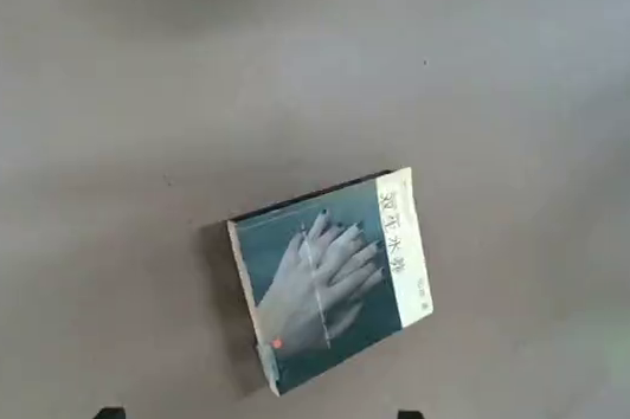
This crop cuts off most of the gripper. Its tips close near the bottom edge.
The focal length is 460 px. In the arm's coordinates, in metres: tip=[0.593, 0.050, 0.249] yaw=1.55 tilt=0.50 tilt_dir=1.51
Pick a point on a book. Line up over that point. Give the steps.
Book: pixel (332, 262)
Spot straight below the gripper: (136, 291)
Error right in the image: about 0.176 m
Error up in the image: about 0.016 m
Image right, in the arm's axes = (cos(yaw), sin(yaw)) = (cos(1.55), sin(1.55)) = (0.021, 1.000)
Image up, in the arm's axes = (-sin(yaw), cos(yaw)) = (-1.000, 0.021)
Move = error right * image right + error up * image up = 0.176 * (0.021, 1.000) + 0.016 * (-1.000, 0.021) = (-0.012, 0.176) m
Target = tip + move = (0.593, 0.050) + (-0.012, 0.176) = (0.581, 0.226) m
Distance to move = sqrt((-0.012)^2 + 0.176^2) = 0.176 m
Lined up before the move (within 0.02 m)? 0.176 >= 0.02, so no
